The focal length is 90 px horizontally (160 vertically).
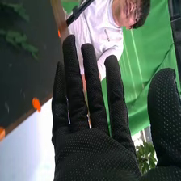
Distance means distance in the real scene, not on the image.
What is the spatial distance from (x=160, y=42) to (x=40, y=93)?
1.526 m

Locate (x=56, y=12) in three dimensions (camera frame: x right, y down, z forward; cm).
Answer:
(-15.9, -20.0, 41.8)

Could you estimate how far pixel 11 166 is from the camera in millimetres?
141

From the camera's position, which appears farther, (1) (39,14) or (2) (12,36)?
(1) (39,14)

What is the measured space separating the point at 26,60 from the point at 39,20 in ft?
0.378

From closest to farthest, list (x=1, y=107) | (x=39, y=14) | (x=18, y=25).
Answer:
(x=1, y=107)
(x=18, y=25)
(x=39, y=14)

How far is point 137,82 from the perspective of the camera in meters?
1.447

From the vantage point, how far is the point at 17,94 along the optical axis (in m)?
0.172

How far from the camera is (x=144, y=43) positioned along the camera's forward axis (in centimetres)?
130.2

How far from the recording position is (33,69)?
221mm

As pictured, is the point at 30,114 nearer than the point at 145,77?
Yes

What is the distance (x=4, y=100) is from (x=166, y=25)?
1597mm

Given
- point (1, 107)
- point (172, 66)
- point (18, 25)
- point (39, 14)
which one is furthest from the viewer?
point (172, 66)

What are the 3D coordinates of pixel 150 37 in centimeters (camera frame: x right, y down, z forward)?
(82.8, -41.1, 126.3)

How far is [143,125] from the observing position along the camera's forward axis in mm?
1559

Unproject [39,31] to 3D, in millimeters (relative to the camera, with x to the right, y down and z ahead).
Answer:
(-155, -100, 273)

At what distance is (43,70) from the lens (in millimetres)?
252

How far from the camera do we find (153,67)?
1347mm

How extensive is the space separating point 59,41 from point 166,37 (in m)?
1.439

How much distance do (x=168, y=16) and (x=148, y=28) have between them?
0.731ft

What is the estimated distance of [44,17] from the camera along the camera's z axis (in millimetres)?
310

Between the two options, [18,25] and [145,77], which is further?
[145,77]

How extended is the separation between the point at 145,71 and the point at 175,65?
371 mm
